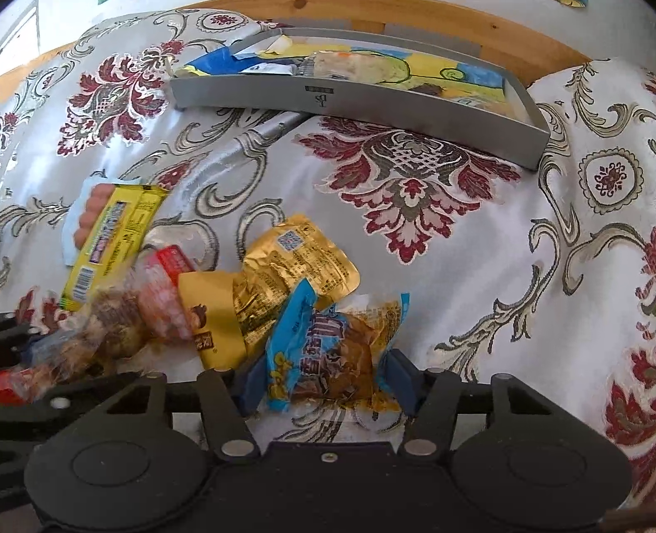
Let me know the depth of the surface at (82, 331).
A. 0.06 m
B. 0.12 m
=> B
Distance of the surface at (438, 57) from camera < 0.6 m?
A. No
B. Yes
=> B
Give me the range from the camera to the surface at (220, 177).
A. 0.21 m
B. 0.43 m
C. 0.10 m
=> A
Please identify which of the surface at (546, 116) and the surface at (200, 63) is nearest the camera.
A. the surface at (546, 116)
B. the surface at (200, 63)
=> A
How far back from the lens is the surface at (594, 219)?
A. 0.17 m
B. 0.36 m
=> A
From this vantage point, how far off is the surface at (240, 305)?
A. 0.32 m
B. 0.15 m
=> B
